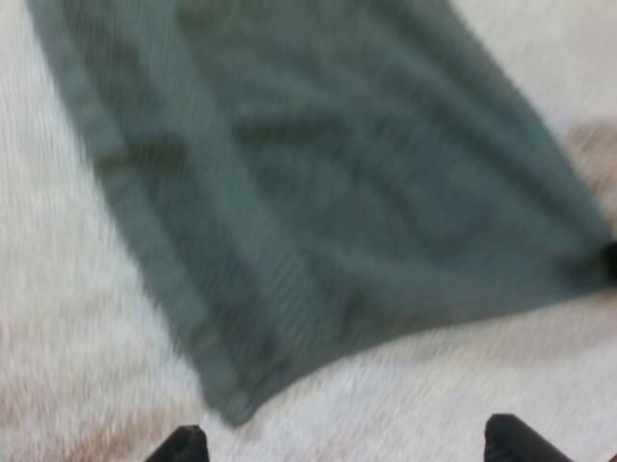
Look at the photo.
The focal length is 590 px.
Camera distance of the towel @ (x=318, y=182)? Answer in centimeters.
31.1 centimeters

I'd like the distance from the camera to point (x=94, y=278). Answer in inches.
9.9 inches

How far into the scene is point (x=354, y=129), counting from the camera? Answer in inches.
12.8 inches

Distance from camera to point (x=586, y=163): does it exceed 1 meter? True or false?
False

